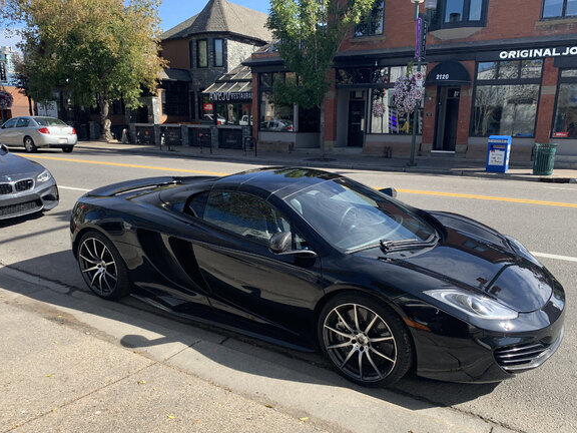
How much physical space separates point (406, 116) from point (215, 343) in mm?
19032

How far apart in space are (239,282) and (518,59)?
61.2 ft

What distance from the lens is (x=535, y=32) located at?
1793 cm

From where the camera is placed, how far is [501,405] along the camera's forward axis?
119 inches

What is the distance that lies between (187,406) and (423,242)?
2.21 meters

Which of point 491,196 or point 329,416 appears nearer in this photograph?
point 329,416

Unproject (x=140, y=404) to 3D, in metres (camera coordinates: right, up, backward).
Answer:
(-0.95, -1.21, -2.94)

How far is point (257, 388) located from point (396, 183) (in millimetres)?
10115

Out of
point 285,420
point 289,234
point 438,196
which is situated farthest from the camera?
point 438,196

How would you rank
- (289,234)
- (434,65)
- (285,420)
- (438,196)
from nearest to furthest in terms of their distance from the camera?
1. (285,420)
2. (289,234)
3. (438,196)
4. (434,65)

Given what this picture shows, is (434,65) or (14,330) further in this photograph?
(434,65)

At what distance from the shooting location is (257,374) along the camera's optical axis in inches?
133

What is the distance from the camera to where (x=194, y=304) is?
408 centimetres

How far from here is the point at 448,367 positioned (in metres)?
2.93

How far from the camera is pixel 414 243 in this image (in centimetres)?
373

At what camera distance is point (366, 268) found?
319 cm

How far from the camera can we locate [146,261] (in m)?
4.31

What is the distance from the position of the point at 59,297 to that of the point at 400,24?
20079 millimetres

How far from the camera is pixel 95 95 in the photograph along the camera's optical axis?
30.0 m

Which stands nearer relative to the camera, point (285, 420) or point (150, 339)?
point (285, 420)

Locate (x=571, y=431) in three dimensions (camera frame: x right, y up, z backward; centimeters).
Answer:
(174, -132, -277)

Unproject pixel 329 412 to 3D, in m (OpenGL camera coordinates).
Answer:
(0.26, -1.25, -2.91)

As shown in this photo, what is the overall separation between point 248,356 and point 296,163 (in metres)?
16.3
